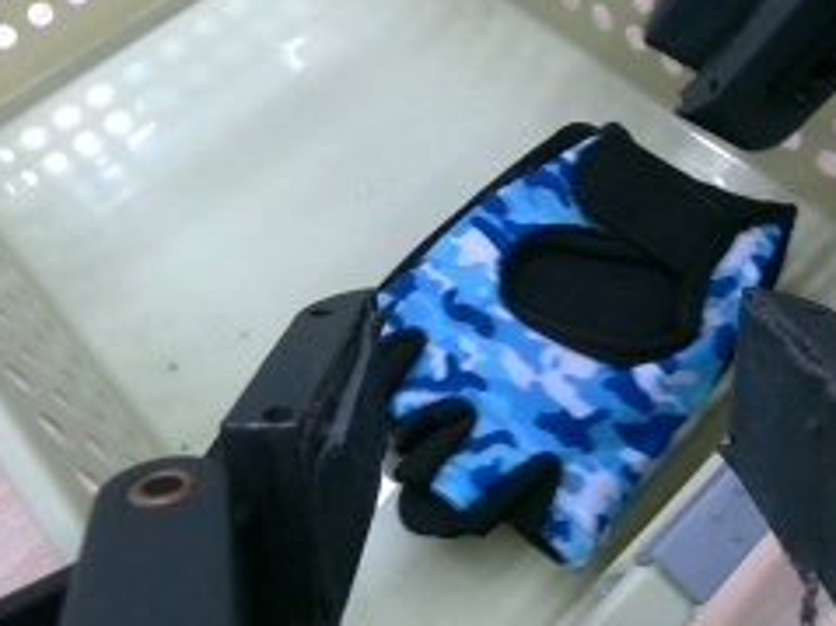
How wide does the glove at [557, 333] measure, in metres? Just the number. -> 0.121
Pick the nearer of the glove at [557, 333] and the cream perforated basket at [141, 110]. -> glove
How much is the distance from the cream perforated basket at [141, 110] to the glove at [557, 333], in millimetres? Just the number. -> 183
